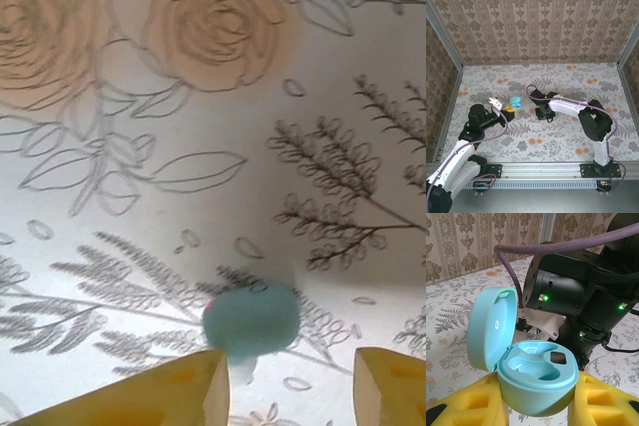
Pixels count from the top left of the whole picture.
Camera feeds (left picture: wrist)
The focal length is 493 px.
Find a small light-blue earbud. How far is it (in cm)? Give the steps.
Position in the image: (250, 320)
Edges: (221, 291), (277, 351)
Span in the image = sqrt((277 - 221)^2 + (351 - 291)^2) = 82 px
Physical span: about 1.9 cm
Depth = focal length * physical span / span in the image = 493 * 1.9 / 82 = 11.4 cm
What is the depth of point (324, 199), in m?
0.108
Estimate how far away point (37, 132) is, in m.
0.106
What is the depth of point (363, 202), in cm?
10.8
